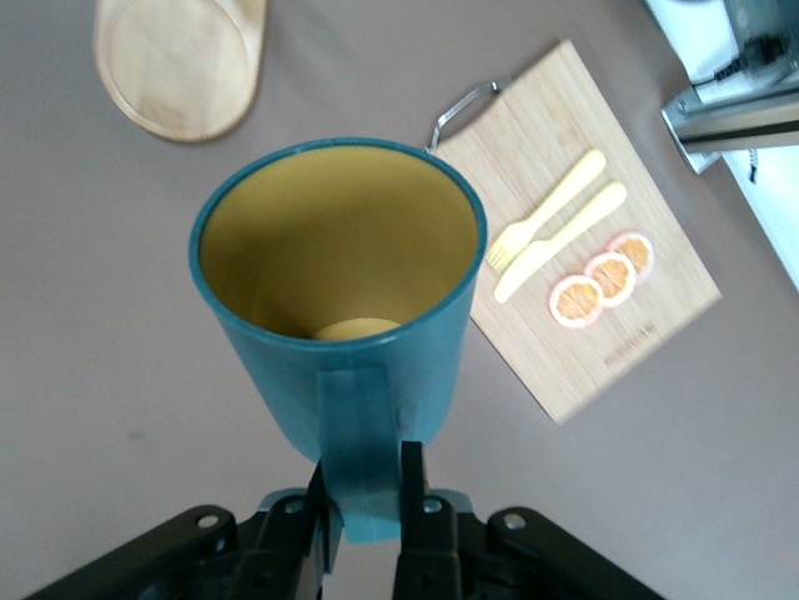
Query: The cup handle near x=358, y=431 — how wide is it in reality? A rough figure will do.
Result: 2 cm
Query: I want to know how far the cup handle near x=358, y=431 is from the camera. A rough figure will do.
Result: 11 cm
